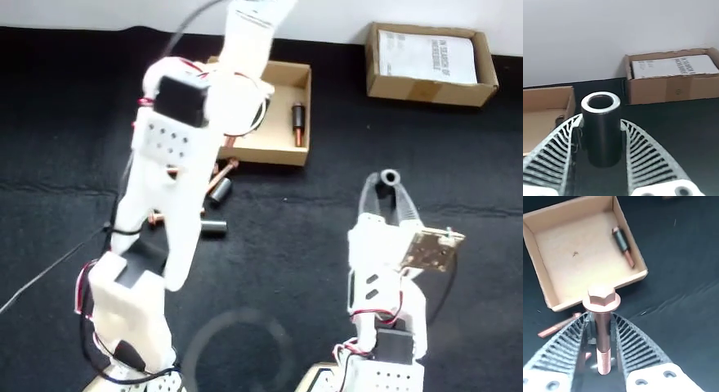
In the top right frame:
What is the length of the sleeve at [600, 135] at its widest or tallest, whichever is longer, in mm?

I'd say 42 millimeters.

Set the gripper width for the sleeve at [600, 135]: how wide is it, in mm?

22 millimeters, roughly.

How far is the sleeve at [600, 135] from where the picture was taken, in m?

The sleeve at [600, 135] sits about 0.115 meters away.

